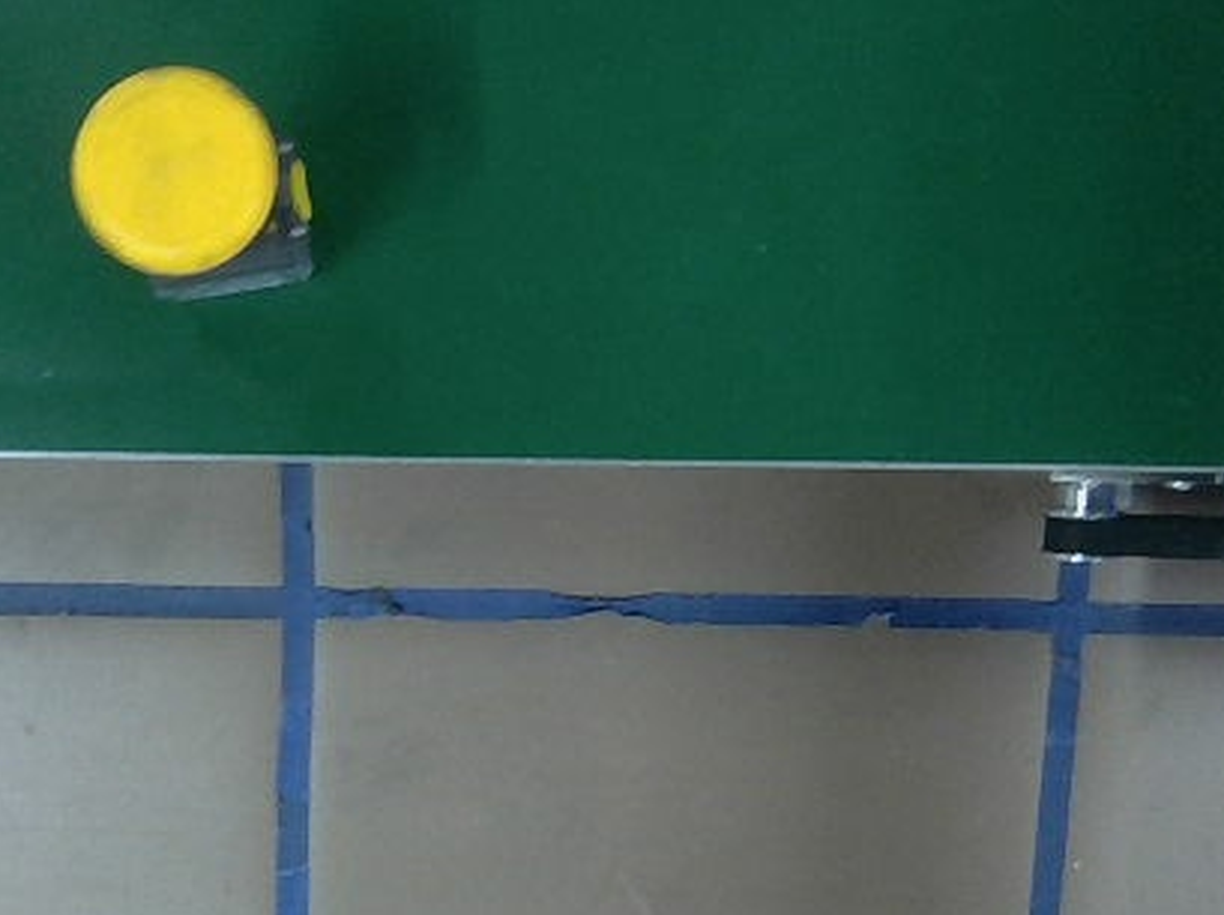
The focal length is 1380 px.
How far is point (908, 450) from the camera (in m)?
0.35
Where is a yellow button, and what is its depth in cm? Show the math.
Pixel: (175, 162)
Endpoints: (175, 67), (175, 273)
Size in pixels = 273 - 67 = 206 px
Actual size ~ 4.0 cm
Depth = focal length * actual size / size in pixels = 1380 * 4.0 / 206 = 26.8 cm
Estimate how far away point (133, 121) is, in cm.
27.0
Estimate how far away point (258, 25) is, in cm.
33.1
